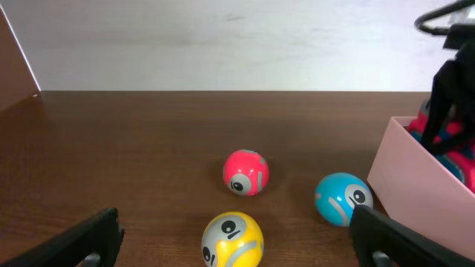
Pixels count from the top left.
(1) Is the red ball at (246, 167) small enough across to fit a 8.6 cm opening?
Solution: yes
(2) Say which is more distant from the camera: the red ball at (246, 167) or the yellow ball at (233, 238).
Solution: That's the red ball.
